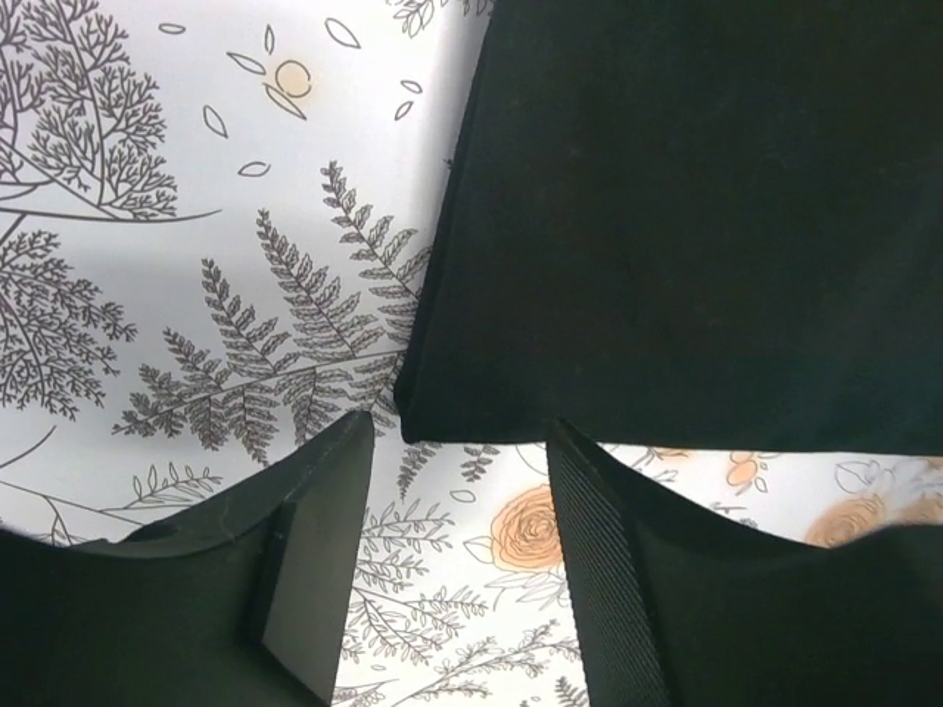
<question>What is the remaining forward travel for the fingers to reach the black cloth at (688,246)?
(A) 1.9 cm (B) 4.3 cm (C) 2.8 cm</question>
<answer>(B)</answer>
<question>left or right to line up w/ the black cloth at (688,246)?
(A) left (B) right</question>
<answer>(B)</answer>
